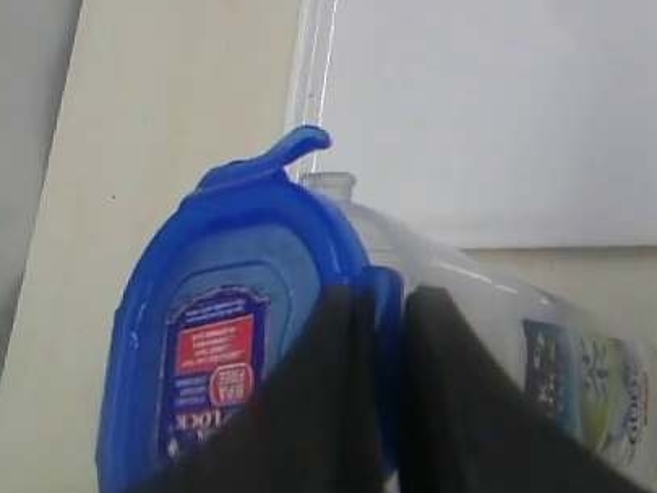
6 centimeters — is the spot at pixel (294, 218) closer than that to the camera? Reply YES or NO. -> NO
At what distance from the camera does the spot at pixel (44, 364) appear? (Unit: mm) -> Around 543 millimeters.
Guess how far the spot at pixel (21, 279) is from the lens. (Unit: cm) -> The spot at pixel (21, 279) sits about 58.2 centimeters away.
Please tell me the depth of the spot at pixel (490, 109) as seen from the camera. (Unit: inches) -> Roughly 13.7 inches.
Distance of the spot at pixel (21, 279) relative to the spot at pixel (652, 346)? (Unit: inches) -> Looks like 17.5 inches.
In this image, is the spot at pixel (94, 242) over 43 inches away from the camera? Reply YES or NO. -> NO
